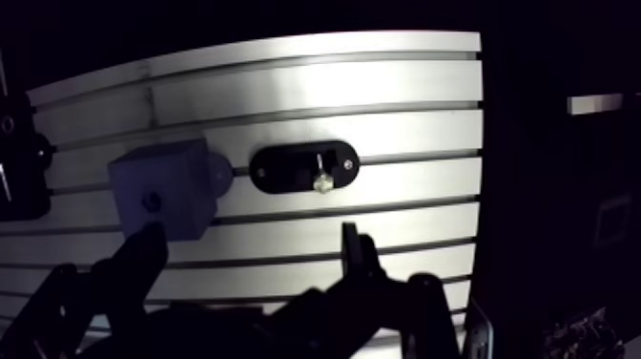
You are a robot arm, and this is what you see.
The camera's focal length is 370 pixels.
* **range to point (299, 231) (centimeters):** 37.2
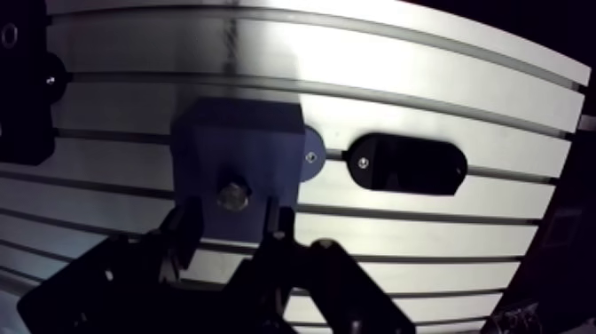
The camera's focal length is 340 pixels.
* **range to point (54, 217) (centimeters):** 28.5
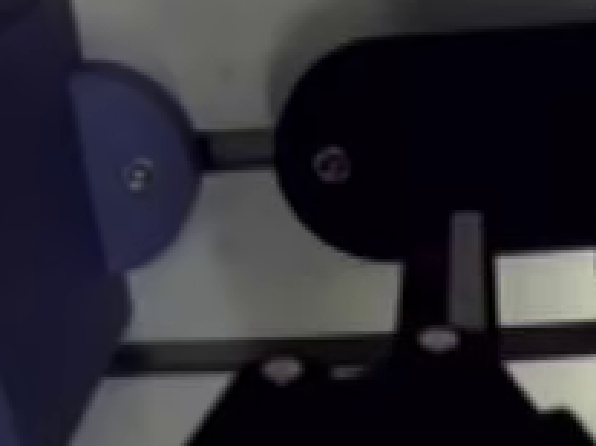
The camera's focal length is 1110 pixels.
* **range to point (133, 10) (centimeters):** 21.8
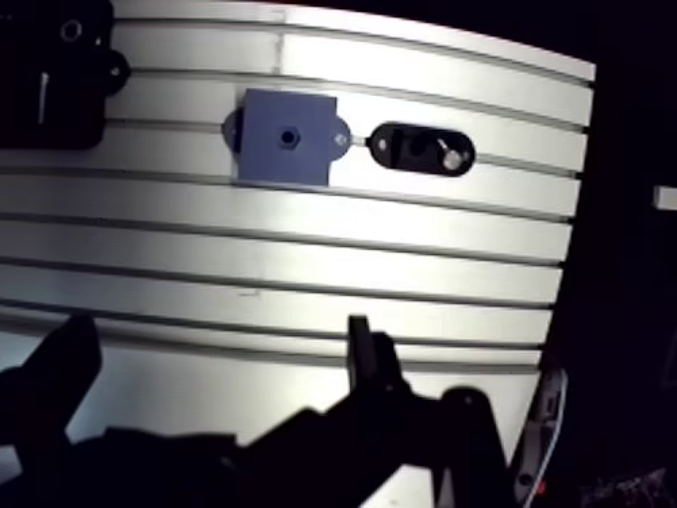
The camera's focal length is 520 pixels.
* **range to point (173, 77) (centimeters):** 45.4
